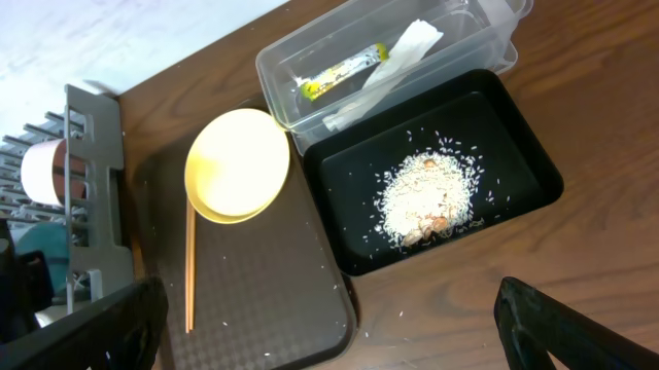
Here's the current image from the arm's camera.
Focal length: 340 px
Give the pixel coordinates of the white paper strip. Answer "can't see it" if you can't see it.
(391, 62)
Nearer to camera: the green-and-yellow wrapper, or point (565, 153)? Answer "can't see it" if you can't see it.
point (565, 153)
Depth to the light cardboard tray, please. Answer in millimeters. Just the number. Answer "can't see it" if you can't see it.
can't see it
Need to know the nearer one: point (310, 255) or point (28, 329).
point (28, 329)
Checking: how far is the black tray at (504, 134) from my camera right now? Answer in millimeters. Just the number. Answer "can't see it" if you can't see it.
422
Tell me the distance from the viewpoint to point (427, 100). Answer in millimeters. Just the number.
449
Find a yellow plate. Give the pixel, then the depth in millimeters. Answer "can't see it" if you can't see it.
(239, 163), 537 millimeters
